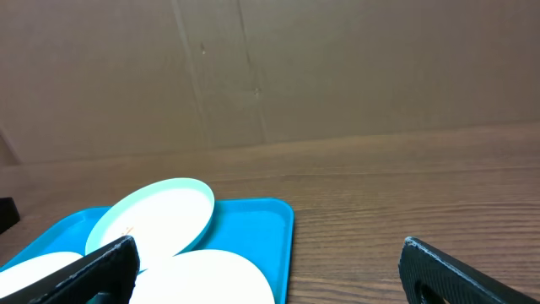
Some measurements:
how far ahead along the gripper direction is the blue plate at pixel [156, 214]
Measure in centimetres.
29.0 centimetres.
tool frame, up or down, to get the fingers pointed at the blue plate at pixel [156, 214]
Down.
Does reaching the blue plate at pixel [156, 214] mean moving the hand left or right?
Left.
